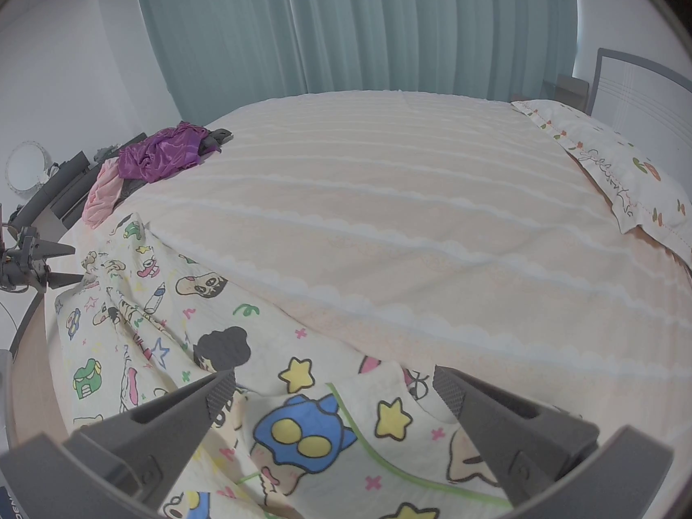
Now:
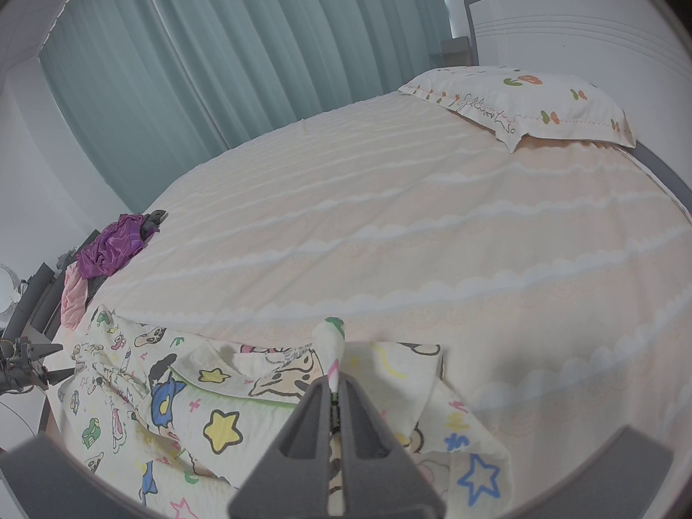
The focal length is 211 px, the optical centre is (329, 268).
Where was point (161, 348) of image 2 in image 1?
[218, 311]
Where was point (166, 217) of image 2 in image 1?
[231, 139]
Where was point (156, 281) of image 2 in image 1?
[214, 208]
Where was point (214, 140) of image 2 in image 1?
[297, 80]
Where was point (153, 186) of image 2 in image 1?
[216, 107]
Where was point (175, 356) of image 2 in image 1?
[243, 334]
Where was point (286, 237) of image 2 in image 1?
[415, 223]
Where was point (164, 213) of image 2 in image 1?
[229, 135]
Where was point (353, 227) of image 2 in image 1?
[497, 247]
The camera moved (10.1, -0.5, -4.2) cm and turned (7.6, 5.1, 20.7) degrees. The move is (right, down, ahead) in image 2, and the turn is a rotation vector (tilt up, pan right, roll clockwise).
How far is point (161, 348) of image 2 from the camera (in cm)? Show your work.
In image 1: (218, 311)
Lens distortion: too large to triangulate
Estimated depth ≈ 18.0 cm
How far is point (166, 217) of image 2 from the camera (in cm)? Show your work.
In image 1: (231, 139)
Lens distortion: too large to triangulate
Estimated depth ≈ 59.5 cm
